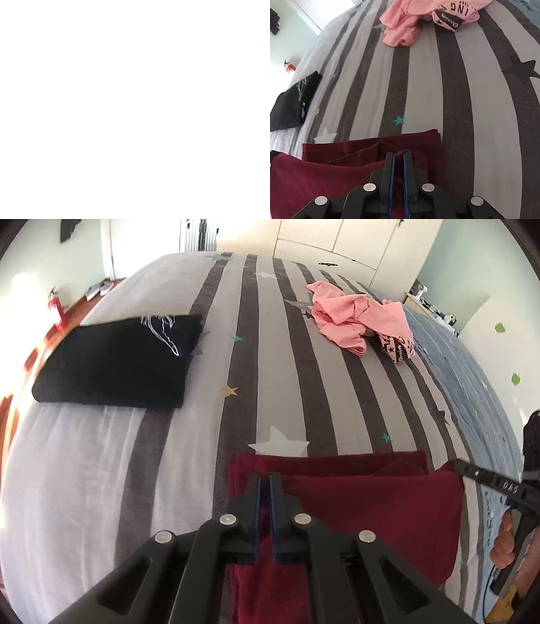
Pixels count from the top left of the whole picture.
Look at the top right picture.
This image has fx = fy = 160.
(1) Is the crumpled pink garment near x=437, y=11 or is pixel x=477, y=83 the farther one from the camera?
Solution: the crumpled pink garment near x=437, y=11
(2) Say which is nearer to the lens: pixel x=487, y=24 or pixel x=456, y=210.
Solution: pixel x=456, y=210
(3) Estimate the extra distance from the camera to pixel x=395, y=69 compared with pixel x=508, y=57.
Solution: 3.7 in
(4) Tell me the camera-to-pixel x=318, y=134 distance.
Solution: 11.8 in
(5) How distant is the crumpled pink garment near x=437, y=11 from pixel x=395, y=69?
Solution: 5.9 in
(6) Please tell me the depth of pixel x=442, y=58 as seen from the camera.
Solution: 10.4 in
